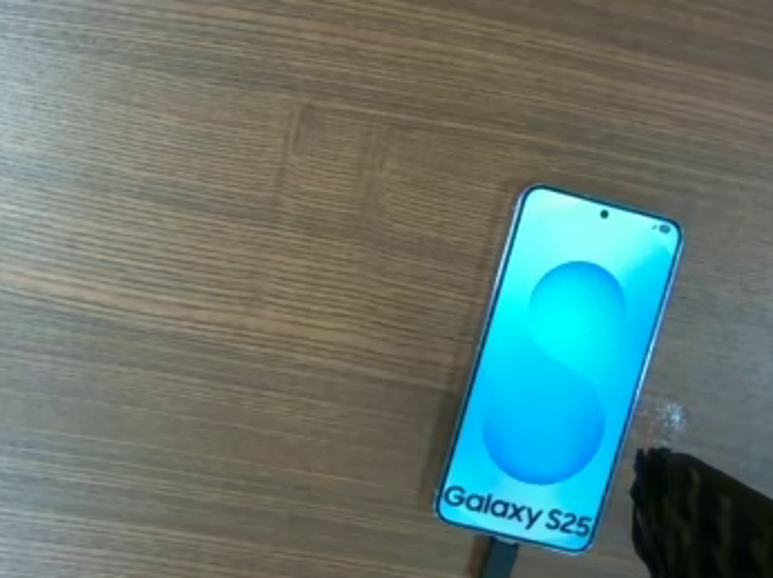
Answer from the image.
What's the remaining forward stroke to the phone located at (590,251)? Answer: 192 millimeters
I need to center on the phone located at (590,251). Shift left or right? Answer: Right
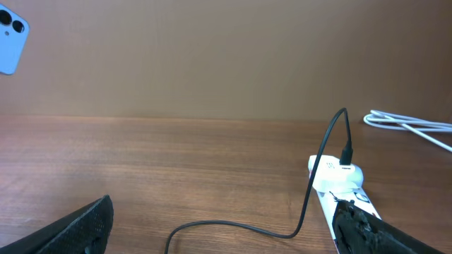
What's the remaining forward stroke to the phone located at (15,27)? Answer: 196 millimeters
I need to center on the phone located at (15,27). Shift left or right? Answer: Left
